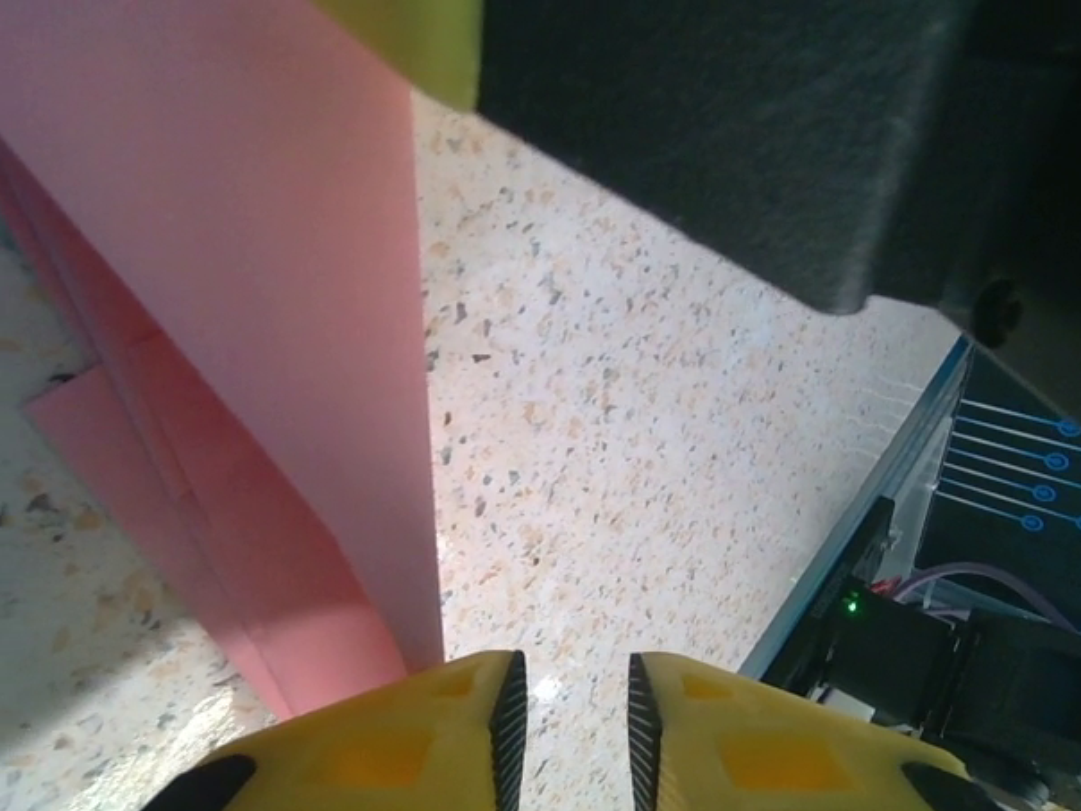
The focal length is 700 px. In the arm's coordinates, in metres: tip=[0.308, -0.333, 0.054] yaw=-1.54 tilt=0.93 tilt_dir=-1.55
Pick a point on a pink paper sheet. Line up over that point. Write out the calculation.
Pink paper sheet: pixel (222, 142)
Going straight down, the gripper lands at: (374, 563)
Offset right in the image ≈ -0.011 m
Offset up in the image ≈ 0.066 m
Image right, in the arm's axes = (cos(yaw), sin(yaw)) = (cos(-1.54), sin(-1.54)) = (0.031, -1.000)
Image up, in the arm's axes = (-sin(yaw), cos(yaw)) = (1.000, 0.031)
Move = offset right × image right + offset up × image up = -0.011 × (0.031, -1.000) + 0.066 × (1.000, 0.031) = (0.066, 0.013) m
New position = tip + move = (0.308, -0.333) + (0.066, 0.013) = (0.374, -0.320) m
Length of the move = √(0.066² + 0.013²) = 0.067 m
Lined up before the move (within 0.02 m)? 0.067 ≥ 0.02, so no
